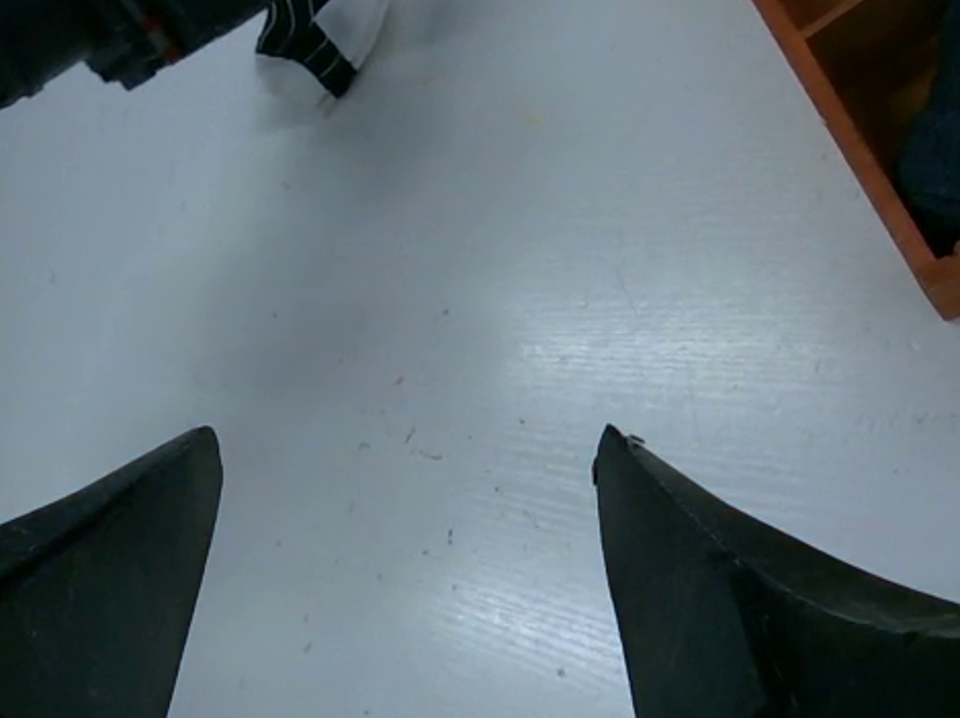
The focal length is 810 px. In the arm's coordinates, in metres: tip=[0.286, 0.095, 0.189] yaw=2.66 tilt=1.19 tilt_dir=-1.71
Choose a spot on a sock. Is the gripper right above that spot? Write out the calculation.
Sock: at (320, 31)
Going straight down, the gripper lands at: (750, 474)
Offset right in the image ≈ -0.213 m
Offset up in the image ≈ 0.250 m
Image right, in the arm's axes = (cos(yaw), sin(yaw)) = (cos(2.66), sin(2.66)) = (-0.886, 0.463)
Image up, in the arm's axes = (-sin(yaw), cos(yaw)) = (-0.463, -0.886)
Move = offset right × image right + offset up × image up = -0.213 × (-0.886, 0.463) + 0.250 × (-0.463, -0.886) = (0.073, -0.320) m
Goal = tip + move = (0.286, 0.095) + (0.073, -0.320) = (0.359, -0.225) m
Length of the move = √(0.073² + (-0.320)²) = 0.328 m
Lined up (within 0.02 m)? 0.328 ≥ 0.02, so no
